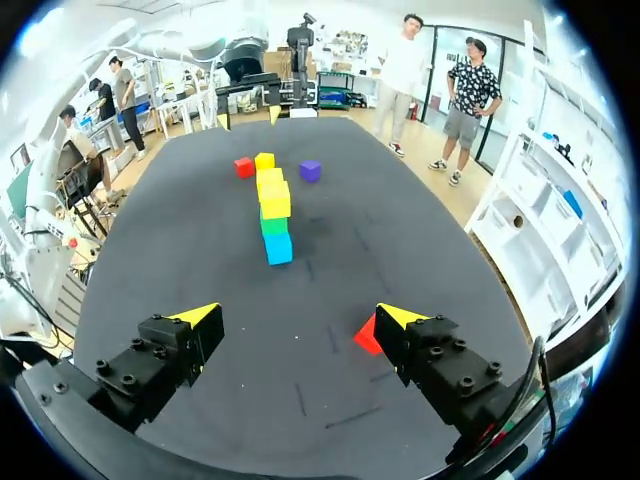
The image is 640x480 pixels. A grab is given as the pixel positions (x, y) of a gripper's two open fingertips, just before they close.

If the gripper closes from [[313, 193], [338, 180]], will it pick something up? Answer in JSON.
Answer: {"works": false, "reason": "misses"}

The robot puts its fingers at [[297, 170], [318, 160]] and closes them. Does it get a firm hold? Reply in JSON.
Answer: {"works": false, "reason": "slips"}

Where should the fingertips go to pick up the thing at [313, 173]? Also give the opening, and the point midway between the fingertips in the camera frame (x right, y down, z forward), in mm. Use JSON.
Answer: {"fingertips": [[298, 181], [322, 169]], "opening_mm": 64, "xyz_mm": [7, -112, 391]}

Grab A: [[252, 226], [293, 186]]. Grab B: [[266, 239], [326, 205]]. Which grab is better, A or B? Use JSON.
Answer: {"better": "A", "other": "slips"}

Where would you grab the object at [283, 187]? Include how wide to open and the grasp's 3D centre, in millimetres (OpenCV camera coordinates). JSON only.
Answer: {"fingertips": [[253, 210], [297, 204]], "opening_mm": 52, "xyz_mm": [-37, -30, 243]}

